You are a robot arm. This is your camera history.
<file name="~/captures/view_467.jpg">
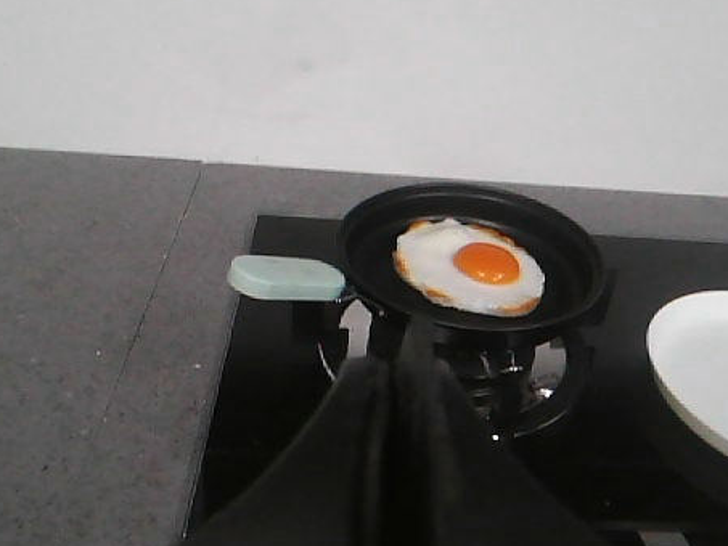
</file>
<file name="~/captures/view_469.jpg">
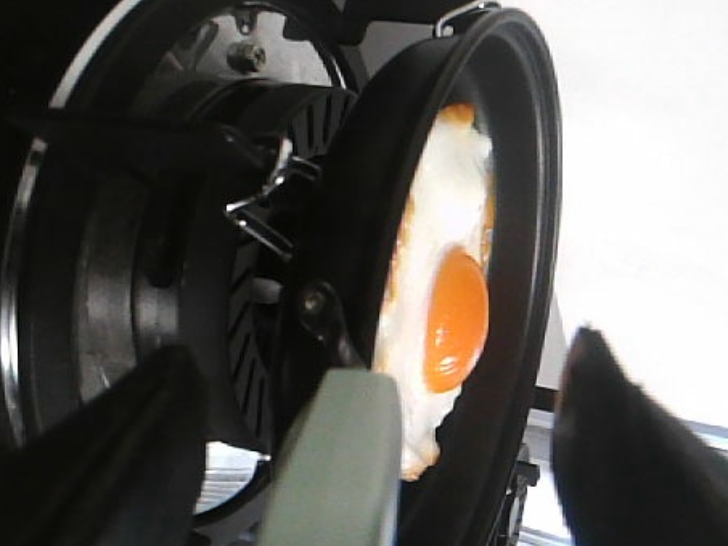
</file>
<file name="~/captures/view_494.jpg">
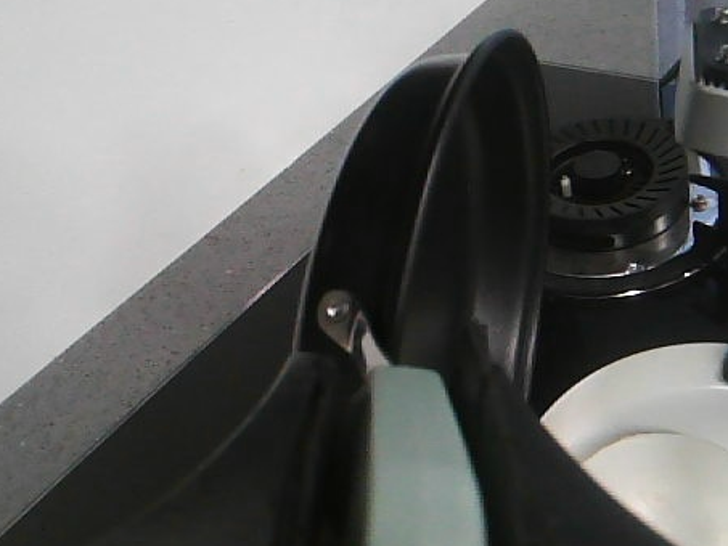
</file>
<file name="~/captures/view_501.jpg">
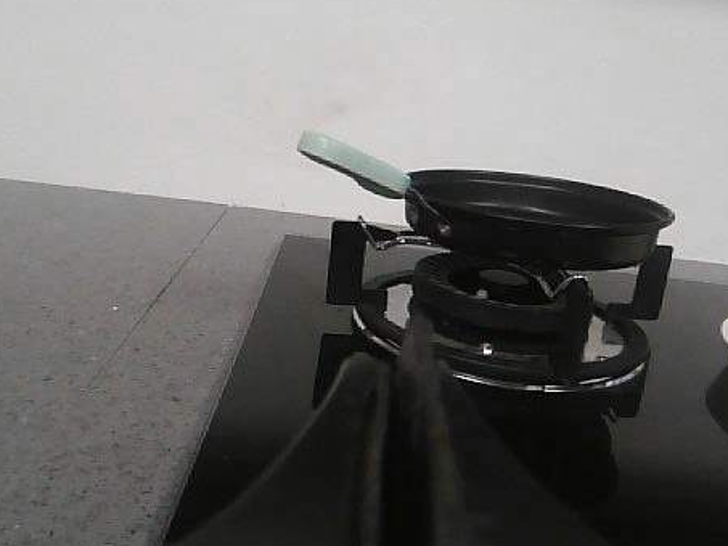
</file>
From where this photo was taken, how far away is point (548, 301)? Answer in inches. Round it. Around 17 inches.
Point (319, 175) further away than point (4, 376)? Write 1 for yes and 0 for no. 1
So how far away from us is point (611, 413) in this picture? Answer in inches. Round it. Around 15 inches.
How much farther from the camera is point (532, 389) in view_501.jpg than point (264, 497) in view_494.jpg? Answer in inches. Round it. 12 inches.
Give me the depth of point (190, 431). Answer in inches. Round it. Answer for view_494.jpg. Around 19 inches.
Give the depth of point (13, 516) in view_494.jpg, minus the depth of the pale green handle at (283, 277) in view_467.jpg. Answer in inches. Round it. 3 inches.
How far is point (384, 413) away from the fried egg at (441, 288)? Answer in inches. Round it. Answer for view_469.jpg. Around 5 inches.
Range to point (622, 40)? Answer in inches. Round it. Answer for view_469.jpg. Around 18 inches.
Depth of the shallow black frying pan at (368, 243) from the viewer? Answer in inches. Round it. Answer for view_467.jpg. Around 20 inches.
